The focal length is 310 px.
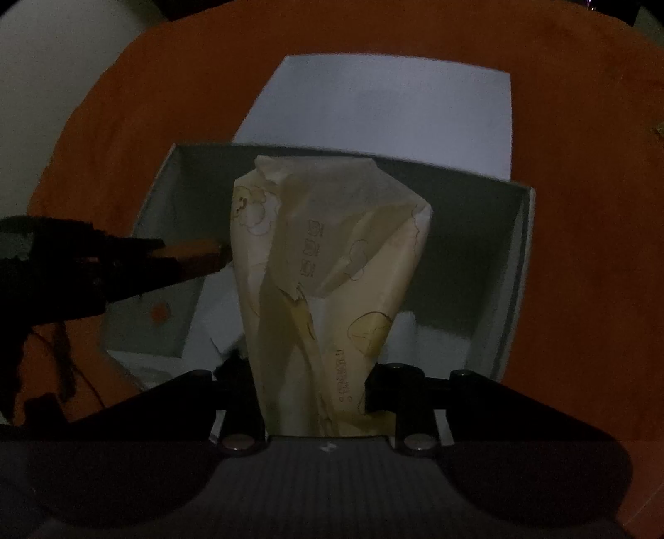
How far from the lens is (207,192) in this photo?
315mm

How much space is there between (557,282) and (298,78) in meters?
0.446

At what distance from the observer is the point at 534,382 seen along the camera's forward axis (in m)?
0.245

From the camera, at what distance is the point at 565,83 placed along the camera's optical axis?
0.970ft

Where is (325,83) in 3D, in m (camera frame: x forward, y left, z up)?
(0.374, 0.017, 0.291)

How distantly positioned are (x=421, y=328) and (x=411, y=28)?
0.518 m

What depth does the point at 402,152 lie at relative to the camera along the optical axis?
31.1 cm

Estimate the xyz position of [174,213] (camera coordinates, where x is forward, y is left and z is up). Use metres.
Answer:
(0.299, 0.178, 0.079)

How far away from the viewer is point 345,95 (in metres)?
0.356

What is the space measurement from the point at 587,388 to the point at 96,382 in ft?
2.274

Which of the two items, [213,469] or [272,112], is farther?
[272,112]

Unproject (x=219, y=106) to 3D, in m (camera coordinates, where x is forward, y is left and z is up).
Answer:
(0.468, 0.217, 0.330)

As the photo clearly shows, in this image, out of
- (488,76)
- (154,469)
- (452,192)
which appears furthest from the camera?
(488,76)

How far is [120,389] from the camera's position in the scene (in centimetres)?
37.8

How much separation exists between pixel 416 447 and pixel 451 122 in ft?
1.150

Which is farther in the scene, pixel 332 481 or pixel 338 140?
pixel 338 140

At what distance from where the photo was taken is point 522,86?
1.033 feet

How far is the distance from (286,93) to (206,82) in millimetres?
274

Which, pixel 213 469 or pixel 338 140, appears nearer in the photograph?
pixel 213 469

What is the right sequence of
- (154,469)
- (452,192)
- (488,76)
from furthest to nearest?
(488,76)
(452,192)
(154,469)

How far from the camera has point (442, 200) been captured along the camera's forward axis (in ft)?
0.736

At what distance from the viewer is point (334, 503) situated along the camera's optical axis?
0.043 meters

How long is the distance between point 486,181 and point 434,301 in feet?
0.428
